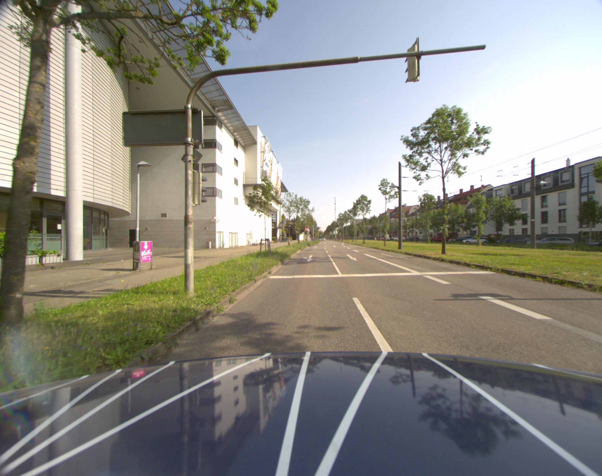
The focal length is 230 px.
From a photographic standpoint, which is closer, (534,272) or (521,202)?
(534,272)

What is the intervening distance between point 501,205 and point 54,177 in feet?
171

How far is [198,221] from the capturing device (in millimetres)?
27838

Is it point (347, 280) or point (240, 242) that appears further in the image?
point (240, 242)

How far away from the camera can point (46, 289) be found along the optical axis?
703cm

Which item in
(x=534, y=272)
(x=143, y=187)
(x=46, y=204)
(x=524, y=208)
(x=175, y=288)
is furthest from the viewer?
(x=524, y=208)

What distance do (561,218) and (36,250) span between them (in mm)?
61214

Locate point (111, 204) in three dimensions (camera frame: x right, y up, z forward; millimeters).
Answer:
(-13603, 2428, 16833)

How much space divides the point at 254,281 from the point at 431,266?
8996 mm

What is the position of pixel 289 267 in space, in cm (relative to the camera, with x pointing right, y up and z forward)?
(-61, -166, 1286)

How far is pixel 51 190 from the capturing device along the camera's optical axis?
12.6m

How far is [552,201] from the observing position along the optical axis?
3733 cm

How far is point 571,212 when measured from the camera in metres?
34.4

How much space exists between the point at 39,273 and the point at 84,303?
706 cm

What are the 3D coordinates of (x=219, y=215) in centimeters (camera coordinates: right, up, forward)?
(-999, 276, 2819)

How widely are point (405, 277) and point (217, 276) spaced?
6969mm

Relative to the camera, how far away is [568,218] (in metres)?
34.8

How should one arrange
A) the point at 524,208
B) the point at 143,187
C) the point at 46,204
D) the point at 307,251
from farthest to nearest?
1. the point at 524,208
2. the point at 143,187
3. the point at 307,251
4. the point at 46,204

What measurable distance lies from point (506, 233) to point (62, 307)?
6459 cm

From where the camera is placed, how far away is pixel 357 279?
8390 millimetres

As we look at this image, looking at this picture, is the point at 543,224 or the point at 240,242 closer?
the point at 240,242

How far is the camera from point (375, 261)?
1399cm

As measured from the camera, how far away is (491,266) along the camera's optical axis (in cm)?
951
